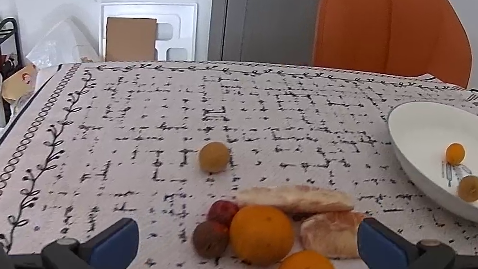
Suppose two grippers wait at opposite side edges of the image. Which one, left or right, has the shorter reach to the small orange fruit at (455,153)?
Answer:
Right.
From the camera's view, does putting your hand on the right side of the lone brownish fruit at (214,157) and pushing move the lone brownish fruit at (214,157) toward the small orange fruit at (455,153)?
Answer:
No.
